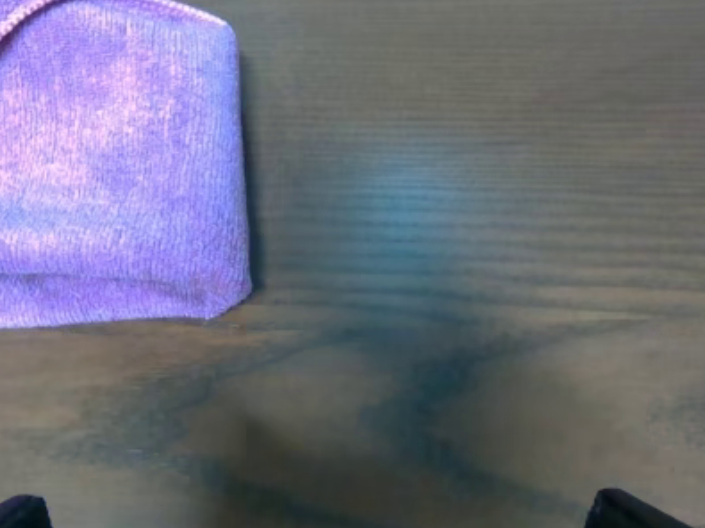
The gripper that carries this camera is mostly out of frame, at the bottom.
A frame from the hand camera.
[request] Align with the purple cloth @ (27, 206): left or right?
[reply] Left.
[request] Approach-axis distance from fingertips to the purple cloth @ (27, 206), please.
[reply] 0.122 m.
